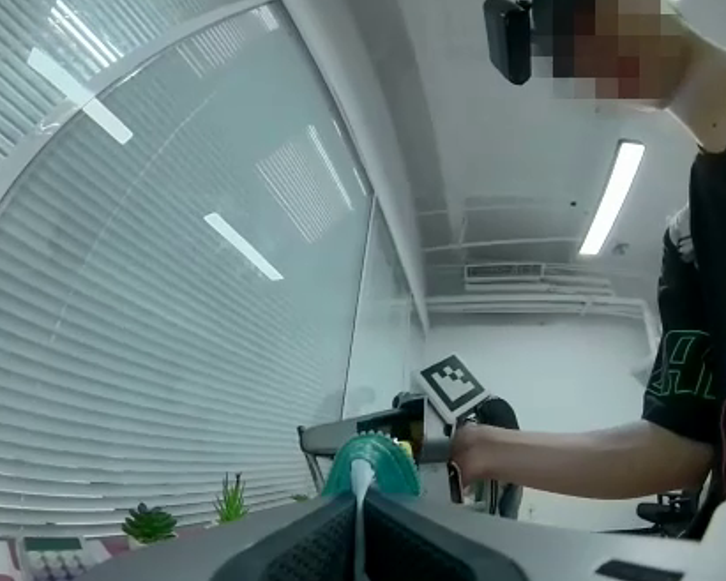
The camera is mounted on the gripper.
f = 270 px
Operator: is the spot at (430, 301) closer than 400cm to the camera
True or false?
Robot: True.
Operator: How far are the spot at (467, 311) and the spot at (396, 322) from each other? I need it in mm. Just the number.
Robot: 1721
